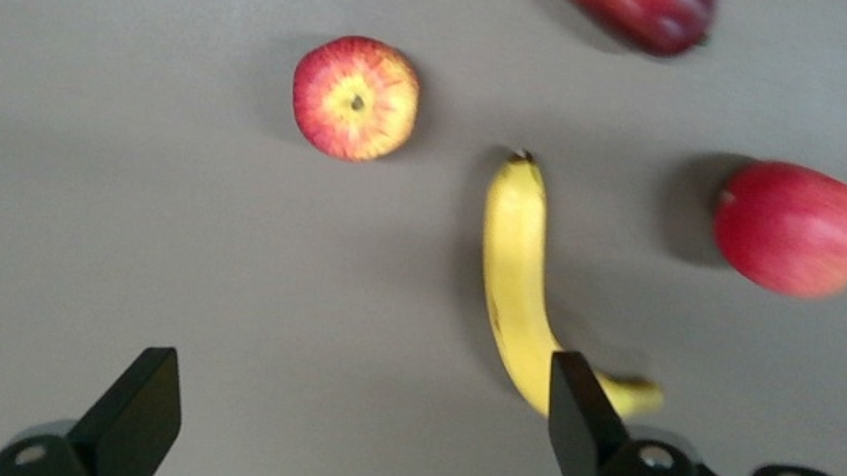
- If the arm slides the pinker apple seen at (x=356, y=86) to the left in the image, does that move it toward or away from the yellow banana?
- away from
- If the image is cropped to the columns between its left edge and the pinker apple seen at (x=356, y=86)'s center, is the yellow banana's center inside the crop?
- no
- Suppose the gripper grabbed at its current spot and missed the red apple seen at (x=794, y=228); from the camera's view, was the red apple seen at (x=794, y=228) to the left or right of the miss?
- right
